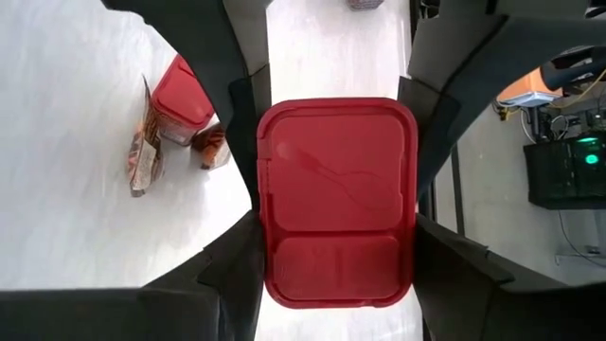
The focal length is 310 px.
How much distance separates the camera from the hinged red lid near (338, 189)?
8.9 centimeters.
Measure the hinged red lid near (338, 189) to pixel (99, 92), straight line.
28.8 centimeters.
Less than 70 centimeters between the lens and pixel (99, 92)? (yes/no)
Yes.
